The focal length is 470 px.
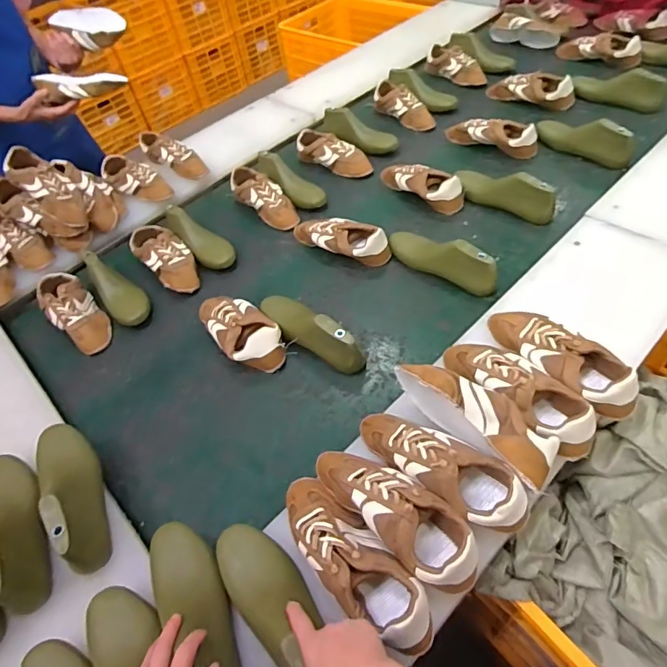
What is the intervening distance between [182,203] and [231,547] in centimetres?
94.3

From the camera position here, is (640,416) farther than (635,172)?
No

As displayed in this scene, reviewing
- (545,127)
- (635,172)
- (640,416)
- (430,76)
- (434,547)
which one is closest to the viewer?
(434,547)

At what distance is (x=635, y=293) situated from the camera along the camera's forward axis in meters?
0.842

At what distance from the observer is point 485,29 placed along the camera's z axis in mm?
1625

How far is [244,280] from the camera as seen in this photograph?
3.480ft

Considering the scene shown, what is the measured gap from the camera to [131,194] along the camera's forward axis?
47.59 inches

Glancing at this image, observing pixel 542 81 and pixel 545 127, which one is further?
pixel 542 81

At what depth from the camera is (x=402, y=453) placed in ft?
2.094

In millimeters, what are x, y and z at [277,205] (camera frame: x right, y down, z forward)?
(-140, -319, 1164)

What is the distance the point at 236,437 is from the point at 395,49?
1467 mm

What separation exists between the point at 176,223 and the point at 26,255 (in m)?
0.349

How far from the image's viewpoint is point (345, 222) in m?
1.037

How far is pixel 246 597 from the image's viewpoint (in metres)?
0.582

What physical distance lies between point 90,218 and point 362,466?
0.909 m

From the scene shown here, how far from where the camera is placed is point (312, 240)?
1.066 metres

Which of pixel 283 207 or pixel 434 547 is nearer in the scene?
pixel 434 547

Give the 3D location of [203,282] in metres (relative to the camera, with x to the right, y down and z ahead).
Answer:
(-0.295, -0.116, 1.062)

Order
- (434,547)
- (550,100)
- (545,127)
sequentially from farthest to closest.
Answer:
(550,100) > (545,127) > (434,547)

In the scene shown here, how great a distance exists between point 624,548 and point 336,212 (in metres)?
0.903

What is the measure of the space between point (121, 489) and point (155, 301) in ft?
1.404

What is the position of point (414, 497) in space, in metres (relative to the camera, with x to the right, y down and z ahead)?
(0.101, 0.203, 0.578)

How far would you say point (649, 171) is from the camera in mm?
1022
